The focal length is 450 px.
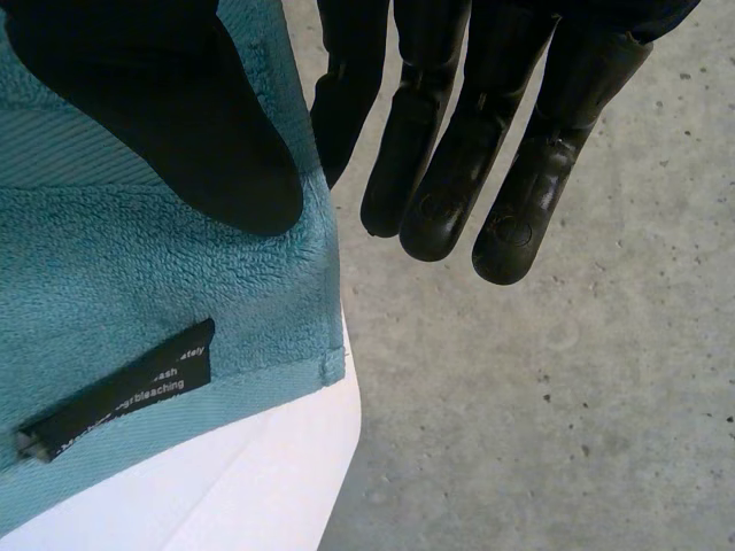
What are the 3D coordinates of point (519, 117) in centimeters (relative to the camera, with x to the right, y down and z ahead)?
(15.6, -15.4, 45.0)

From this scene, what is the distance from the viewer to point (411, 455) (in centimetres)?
54.1

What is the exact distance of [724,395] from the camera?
0.461 metres

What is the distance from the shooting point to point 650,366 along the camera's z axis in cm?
47.0

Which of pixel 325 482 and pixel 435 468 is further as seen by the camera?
pixel 435 468

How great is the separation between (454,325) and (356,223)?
0.156 m

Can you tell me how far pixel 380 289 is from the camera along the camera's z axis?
0.511 meters

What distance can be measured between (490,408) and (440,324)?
11.3 centimetres

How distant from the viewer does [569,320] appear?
477 millimetres

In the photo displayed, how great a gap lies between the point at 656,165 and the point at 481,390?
291 millimetres

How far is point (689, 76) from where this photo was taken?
0.414 m

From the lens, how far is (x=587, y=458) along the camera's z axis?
0.501m

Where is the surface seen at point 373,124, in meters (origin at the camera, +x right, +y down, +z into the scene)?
(0.011, -0.156, 0.478)

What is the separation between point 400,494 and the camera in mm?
554

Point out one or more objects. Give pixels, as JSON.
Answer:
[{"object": "small black care label", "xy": [115, 402]}]

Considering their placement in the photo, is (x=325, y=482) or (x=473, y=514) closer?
(x=325, y=482)

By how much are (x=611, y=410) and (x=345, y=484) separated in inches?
12.76
